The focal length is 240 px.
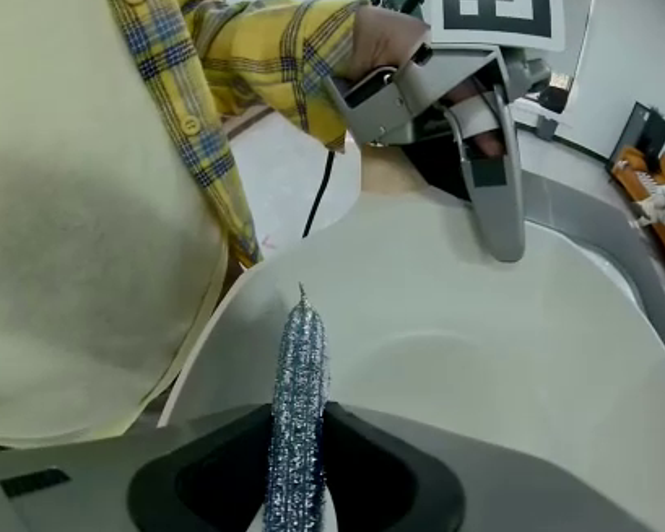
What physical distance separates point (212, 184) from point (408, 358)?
210 millimetres

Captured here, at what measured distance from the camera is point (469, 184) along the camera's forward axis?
0.473 feet

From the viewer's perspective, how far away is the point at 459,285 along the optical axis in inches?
7.26

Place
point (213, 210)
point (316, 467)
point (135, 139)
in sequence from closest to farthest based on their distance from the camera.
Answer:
point (316, 467) < point (135, 139) < point (213, 210)

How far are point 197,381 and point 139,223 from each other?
0.371ft

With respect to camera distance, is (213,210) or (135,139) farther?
(213,210)

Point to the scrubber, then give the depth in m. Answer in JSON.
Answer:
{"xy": [301, 352], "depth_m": 0.102}

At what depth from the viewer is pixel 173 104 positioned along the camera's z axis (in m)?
0.130

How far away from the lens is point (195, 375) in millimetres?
108

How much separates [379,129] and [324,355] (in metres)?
0.152

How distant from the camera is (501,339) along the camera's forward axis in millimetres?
181

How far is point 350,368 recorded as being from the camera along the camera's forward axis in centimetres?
17.4

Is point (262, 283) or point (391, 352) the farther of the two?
point (391, 352)

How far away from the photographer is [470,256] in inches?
7.03

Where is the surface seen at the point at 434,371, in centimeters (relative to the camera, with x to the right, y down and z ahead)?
(8.1, 8.1, 17.7)

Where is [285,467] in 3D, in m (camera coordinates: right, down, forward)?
(-0.016, 0.075, 0.073)

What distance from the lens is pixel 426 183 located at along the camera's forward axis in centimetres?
18.6

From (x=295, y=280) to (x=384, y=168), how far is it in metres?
0.121
